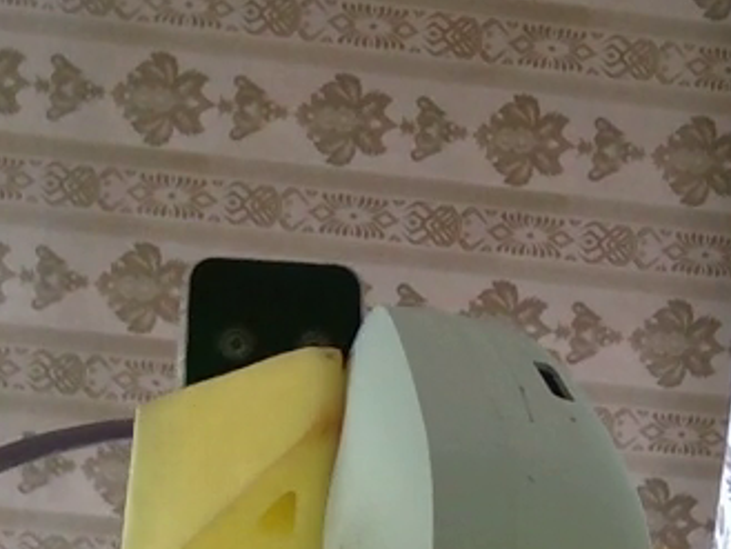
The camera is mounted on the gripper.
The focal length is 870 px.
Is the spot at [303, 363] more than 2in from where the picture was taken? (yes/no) yes
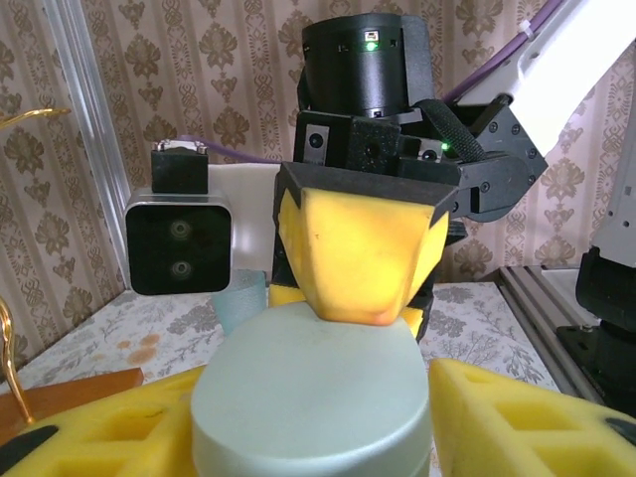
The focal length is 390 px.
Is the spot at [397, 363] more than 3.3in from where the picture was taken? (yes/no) no
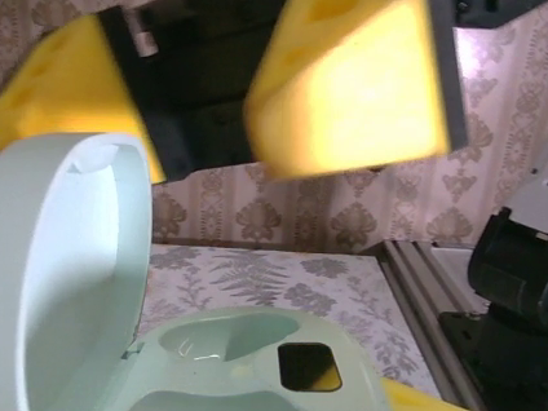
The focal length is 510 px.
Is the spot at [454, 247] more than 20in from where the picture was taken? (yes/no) yes
